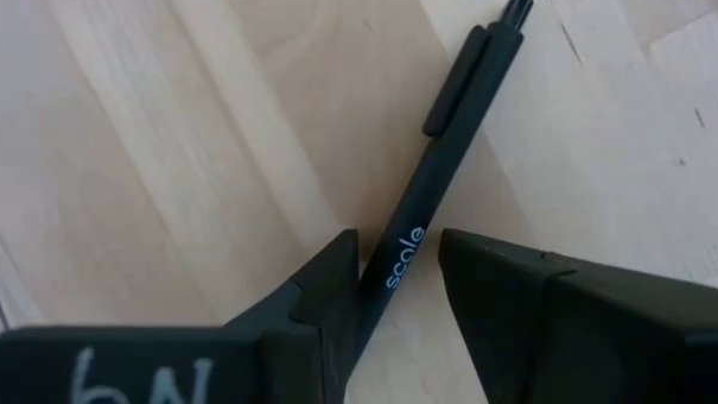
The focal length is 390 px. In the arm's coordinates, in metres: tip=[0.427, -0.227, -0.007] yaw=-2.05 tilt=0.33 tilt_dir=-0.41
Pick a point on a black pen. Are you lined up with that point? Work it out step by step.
Black pen: at (439, 171)
Spot straight below the gripper: (400, 255)
Offset right in the picture ~ 0.009 m
Offset up in the picture ~ 0.024 m
Picture right, in the arm's axes = (cos(yaw), sin(yaw)) = (cos(-2.05), sin(-2.05)) = (-0.461, -0.887)
Picture up, in the arm's axes = (-sin(yaw), cos(yaw)) = (0.887, -0.461)
Move = offset right * picture right + offset up * picture up = 0.009 * (-0.461, -0.887) + 0.024 * (0.887, -0.461) = (0.017, -0.019) m
Goal = tip + move = (0.427, -0.227) + (0.017, -0.019) = (0.444, -0.246) m
Length of the move = sqrt(0.017**2 + (-0.019)**2) = 0.025 m
Lined up (within 0.02 m)? 0.025 >= 0.02, so no
